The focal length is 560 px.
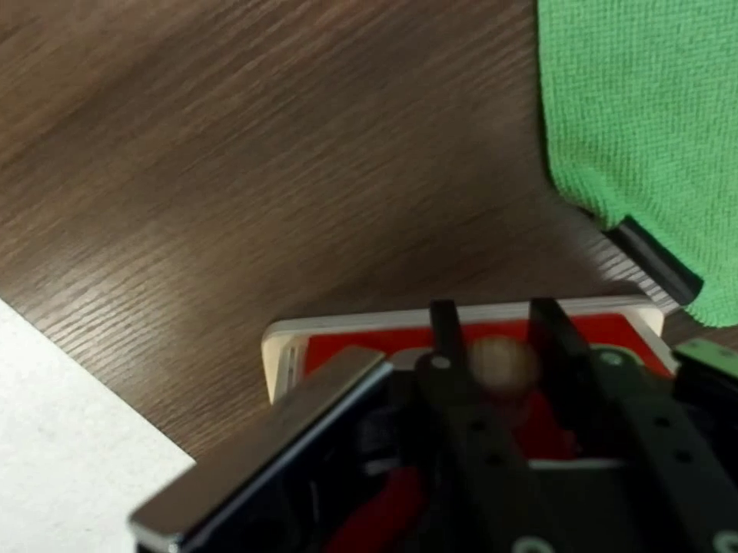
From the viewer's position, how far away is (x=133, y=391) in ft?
0.77

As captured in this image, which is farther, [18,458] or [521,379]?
[18,458]

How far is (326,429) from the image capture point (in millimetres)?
103

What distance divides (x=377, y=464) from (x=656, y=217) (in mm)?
134

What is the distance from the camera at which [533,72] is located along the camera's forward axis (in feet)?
0.57

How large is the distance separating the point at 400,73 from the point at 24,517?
1.50 meters

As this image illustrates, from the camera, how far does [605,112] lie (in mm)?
174

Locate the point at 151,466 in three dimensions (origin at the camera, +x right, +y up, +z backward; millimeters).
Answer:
(-463, -408, -1241)

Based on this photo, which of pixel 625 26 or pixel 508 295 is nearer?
pixel 625 26

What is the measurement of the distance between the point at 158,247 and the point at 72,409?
1121 millimetres

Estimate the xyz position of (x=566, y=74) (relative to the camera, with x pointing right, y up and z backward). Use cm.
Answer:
(6.1, 6.3, -17.1)

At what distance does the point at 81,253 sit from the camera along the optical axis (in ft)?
0.67

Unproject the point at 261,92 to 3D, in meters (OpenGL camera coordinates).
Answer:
(-0.033, 0.057, -0.178)

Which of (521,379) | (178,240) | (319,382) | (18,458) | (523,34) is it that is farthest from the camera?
(18,458)

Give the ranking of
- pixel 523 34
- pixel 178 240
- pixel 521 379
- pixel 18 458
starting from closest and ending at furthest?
pixel 521 379 → pixel 523 34 → pixel 178 240 → pixel 18 458

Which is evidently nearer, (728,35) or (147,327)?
(728,35)

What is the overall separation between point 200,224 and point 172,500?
4.98 inches

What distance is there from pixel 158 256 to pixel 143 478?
1217mm

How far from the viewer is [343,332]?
204mm

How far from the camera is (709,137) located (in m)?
0.18

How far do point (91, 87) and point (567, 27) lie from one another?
0.14m

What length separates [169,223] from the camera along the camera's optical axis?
0.655 ft

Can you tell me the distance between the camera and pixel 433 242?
0.20 metres
